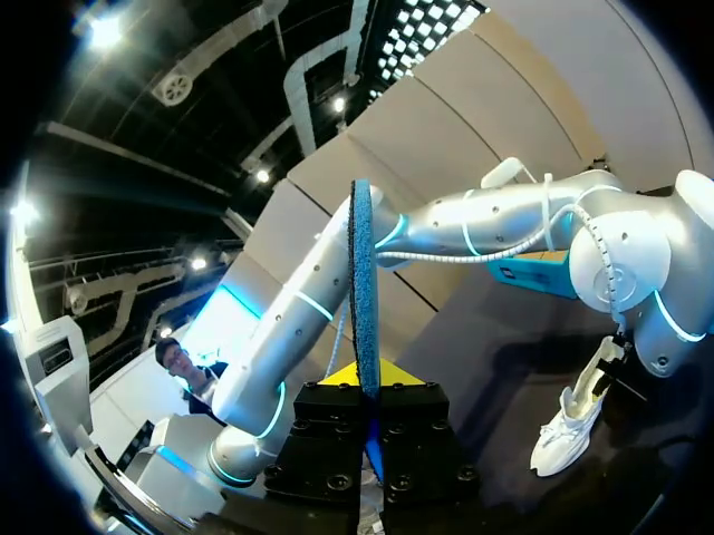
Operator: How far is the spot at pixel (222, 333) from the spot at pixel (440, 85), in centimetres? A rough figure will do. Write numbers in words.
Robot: two hundred eighty-two centimetres
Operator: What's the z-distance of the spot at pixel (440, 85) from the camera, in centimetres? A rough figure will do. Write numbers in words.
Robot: one hundred forty-seven centimetres
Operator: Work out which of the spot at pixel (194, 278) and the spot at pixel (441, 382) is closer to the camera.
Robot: the spot at pixel (441, 382)
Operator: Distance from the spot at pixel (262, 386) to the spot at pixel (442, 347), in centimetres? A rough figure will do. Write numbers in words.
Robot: sixty-nine centimetres
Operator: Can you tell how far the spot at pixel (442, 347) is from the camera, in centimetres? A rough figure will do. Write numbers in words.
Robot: eighty-three centimetres
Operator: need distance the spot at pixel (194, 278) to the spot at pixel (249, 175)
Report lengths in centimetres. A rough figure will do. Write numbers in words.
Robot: three hundred fifteen centimetres
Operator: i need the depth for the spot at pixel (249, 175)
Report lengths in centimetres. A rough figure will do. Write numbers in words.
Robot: five hundred nineteen centimetres
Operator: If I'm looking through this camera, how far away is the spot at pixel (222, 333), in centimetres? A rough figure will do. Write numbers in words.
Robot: one hundred sixty-five centimetres
